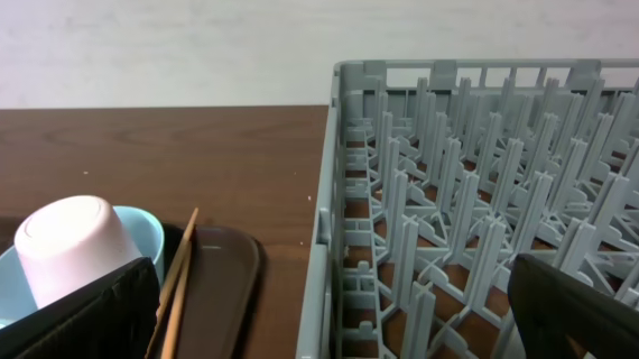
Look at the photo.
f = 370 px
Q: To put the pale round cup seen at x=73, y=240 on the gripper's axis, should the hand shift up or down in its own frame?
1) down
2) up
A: 1)
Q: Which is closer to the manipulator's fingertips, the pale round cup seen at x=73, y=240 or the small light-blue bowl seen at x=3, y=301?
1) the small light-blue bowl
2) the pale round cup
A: 2)
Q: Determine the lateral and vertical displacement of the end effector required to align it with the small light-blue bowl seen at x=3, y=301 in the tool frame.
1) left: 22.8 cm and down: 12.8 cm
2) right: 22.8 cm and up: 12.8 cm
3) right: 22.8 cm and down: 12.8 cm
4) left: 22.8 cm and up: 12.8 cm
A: 1)
